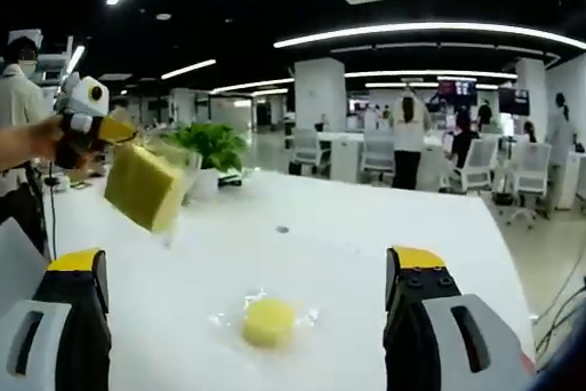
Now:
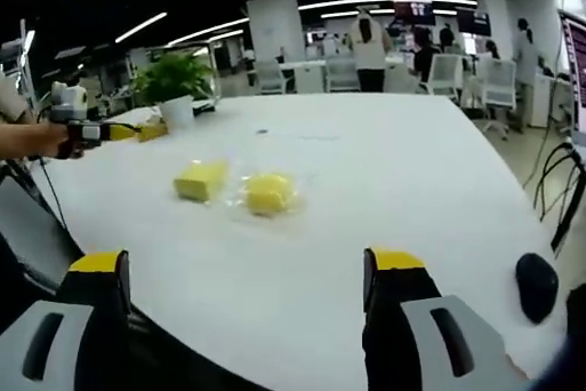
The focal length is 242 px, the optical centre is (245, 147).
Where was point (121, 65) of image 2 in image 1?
[164, 101]
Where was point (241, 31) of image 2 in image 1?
[286, 90]
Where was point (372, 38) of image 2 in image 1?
[414, 118]
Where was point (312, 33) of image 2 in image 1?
[355, 102]
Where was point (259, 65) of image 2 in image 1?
[298, 132]
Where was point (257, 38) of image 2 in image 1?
[300, 101]
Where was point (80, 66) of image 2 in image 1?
[123, 92]
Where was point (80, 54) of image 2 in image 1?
[125, 81]
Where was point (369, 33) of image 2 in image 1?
[411, 113]
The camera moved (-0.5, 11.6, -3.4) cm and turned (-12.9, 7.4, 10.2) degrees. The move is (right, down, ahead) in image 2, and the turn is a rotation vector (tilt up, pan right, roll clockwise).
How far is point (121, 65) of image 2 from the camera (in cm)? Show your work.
Match in image 1: (164, 101)
Lens distortion: too large to triangulate
Depth by eye: about 502.1 cm
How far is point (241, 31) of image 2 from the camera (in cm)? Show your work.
Match in image 1: (286, 90)
Lens distortion: too large to triangulate
Depth by eye: about 539.5 cm
